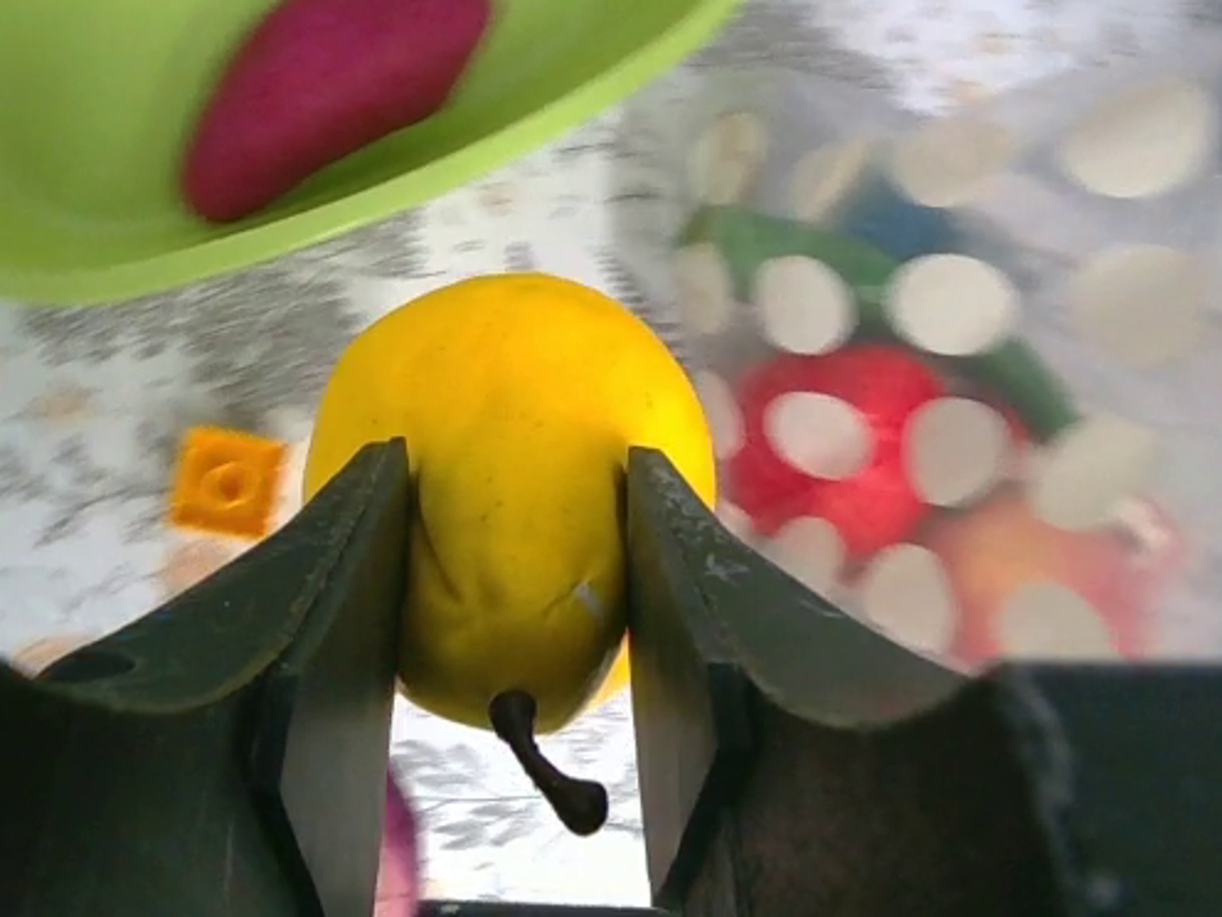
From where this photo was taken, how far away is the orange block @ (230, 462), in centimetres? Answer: It's roughly 32.5 cm from the lens.
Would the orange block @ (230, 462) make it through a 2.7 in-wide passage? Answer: yes
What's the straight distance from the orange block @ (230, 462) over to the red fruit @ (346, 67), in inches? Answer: I get 4.9 in.
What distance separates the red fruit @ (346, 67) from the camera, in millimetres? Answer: I'd say 312 mm.
